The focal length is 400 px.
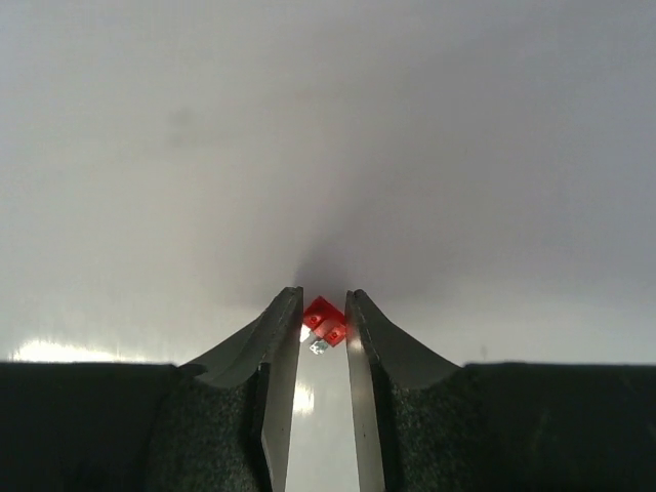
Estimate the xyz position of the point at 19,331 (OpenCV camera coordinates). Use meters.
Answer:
(-0.114, 0.030, 0.146)

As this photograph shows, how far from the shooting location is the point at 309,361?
157 mm

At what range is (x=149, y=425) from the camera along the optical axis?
0.03 metres

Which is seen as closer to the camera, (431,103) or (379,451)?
(379,451)

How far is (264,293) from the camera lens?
5.84 inches

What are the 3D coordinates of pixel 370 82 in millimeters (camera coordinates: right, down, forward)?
(13, -55, 132)

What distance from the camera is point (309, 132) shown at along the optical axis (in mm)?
135

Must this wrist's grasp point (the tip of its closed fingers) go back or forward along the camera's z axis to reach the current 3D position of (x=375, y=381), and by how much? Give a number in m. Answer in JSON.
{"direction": "back", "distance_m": 0.078}

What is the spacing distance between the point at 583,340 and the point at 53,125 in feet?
0.69

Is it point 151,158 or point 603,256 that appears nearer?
point 151,158

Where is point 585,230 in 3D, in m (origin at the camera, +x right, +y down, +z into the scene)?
(0.096, -0.007, 0.151)

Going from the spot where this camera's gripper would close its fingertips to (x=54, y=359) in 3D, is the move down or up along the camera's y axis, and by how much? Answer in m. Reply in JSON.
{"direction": "down", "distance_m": 0.024}

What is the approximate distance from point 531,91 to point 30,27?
161mm

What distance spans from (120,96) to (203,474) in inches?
4.80

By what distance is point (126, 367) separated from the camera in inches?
1.31

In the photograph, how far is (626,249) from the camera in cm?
15.4

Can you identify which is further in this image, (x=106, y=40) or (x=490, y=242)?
(x=490, y=242)

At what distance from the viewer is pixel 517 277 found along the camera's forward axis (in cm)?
15.4

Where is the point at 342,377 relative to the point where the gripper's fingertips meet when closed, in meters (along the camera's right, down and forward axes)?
(0.010, 0.033, 0.011)

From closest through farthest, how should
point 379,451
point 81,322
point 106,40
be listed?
point 379,451 < point 106,40 < point 81,322

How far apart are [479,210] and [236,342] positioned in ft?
0.33

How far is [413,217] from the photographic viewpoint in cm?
14.5

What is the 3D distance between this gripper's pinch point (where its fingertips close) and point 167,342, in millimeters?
58

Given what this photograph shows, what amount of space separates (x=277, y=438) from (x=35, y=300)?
0.367ft

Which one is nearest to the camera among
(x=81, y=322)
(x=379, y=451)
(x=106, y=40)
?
(x=379, y=451)

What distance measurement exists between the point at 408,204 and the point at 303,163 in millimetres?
40

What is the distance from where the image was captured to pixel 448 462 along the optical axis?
0.04 metres
